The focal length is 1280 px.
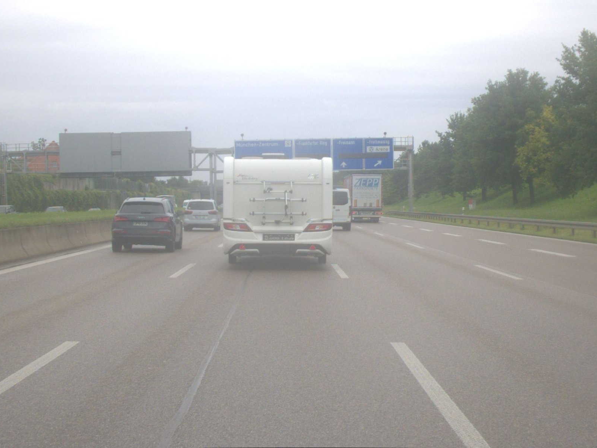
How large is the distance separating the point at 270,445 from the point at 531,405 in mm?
2681

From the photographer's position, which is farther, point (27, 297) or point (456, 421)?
point (27, 297)

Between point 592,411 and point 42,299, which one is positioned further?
point 42,299

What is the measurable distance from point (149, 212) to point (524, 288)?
15.4 metres

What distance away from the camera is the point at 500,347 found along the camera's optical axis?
44.9 ft

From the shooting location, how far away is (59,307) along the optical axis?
1824 cm

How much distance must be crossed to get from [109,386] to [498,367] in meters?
3.66

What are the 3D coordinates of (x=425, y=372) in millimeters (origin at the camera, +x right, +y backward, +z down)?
(1157, -11688, 1350)

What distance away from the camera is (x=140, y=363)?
12274 millimetres

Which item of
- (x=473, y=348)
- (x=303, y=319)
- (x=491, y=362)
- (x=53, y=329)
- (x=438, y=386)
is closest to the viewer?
(x=438, y=386)

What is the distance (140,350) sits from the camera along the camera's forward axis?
43.6ft

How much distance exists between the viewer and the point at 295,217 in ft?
89.3

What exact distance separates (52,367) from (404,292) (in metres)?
11.2

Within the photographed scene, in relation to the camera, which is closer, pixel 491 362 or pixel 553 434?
pixel 553 434

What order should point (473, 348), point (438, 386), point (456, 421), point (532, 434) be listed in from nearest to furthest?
point (532, 434) → point (456, 421) → point (438, 386) → point (473, 348)

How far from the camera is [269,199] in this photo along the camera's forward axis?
88.9 feet

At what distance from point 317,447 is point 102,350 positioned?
555 centimetres

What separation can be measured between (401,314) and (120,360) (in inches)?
244

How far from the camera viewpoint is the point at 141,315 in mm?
17192

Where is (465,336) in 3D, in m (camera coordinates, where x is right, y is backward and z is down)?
(1.92, -14.67, 1.29)

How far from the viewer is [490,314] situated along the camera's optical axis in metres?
17.7

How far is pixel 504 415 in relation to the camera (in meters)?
9.45

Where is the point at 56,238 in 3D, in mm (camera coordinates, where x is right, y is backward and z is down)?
(-6807, -36029, 400)
